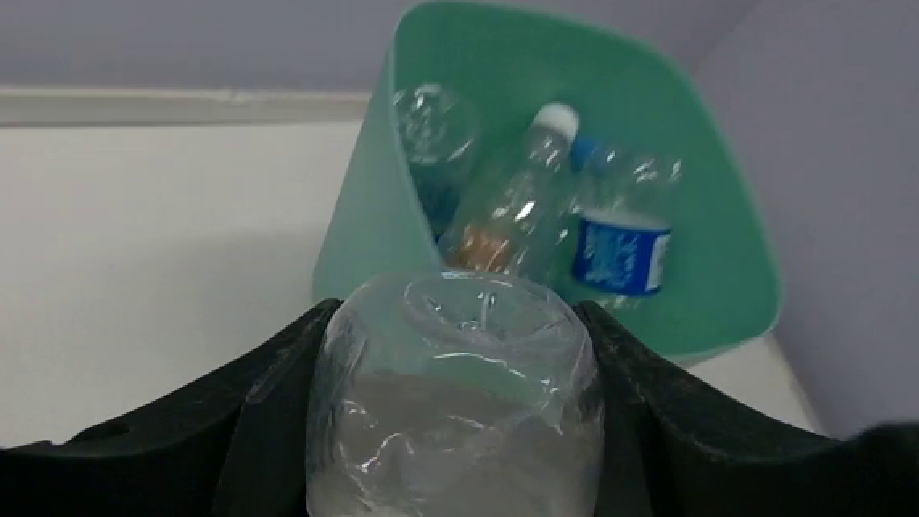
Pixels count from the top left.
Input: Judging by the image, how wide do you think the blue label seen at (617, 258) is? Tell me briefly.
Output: Width-wise, the blue label seen at (617, 258) comes in at 2.0in.
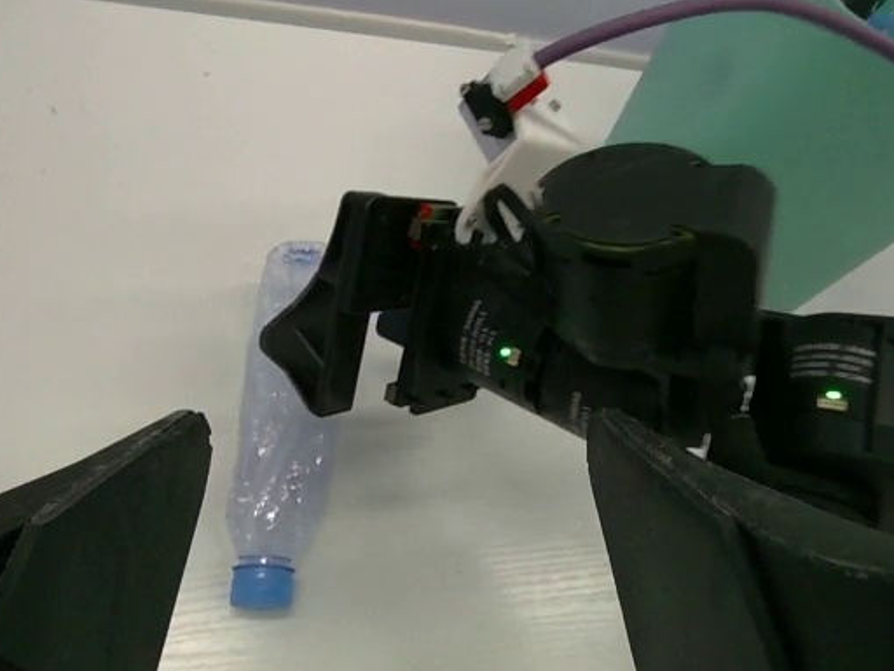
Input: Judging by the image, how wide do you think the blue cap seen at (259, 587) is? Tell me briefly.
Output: Width-wise, the blue cap seen at (259, 587) comes in at 0.9in.
